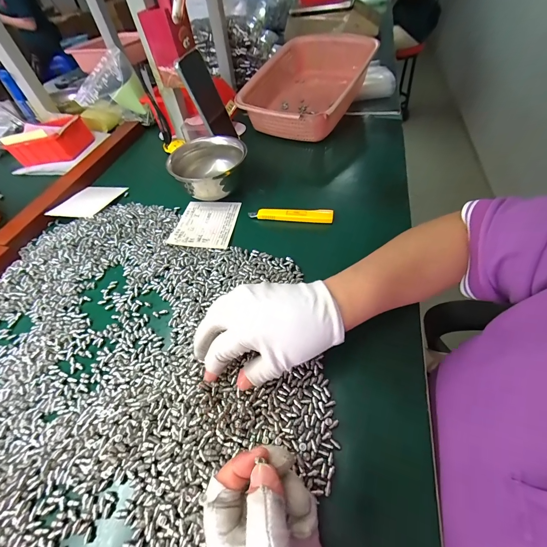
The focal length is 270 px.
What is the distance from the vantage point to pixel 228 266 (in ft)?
1.200

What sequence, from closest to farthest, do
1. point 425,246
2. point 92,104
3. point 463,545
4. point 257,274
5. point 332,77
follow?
point 463,545, point 425,246, point 257,274, point 92,104, point 332,77

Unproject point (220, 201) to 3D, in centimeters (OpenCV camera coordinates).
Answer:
(-9.0, -12.1, 45.7)

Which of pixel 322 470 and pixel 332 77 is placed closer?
pixel 322 470

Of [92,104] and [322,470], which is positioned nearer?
[322,470]

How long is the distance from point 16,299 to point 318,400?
1.336 feet

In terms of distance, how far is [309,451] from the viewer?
22.7cm

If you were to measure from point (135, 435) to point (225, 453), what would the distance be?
0.280ft

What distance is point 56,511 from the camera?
0.732 feet

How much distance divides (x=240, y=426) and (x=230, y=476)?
0.065 meters

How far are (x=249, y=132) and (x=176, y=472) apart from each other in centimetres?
60.7

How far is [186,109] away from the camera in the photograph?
1.728ft

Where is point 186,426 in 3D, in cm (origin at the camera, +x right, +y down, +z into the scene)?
(-7.7, 13.5, 24.0)

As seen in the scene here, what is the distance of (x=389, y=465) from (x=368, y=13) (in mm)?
1176

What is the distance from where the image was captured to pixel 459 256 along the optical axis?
28.1cm

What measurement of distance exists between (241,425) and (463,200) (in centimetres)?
274.6

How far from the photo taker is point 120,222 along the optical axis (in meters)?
0.428

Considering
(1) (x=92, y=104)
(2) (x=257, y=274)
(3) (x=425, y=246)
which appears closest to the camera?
(3) (x=425, y=246)

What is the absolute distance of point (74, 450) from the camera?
0.247 metres

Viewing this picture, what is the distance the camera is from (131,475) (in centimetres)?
23.2

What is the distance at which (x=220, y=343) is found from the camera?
0.236m

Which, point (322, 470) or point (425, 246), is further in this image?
point (425, 246)

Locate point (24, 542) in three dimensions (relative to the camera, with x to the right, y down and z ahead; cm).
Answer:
(-19.4, 21.0, 21.2)
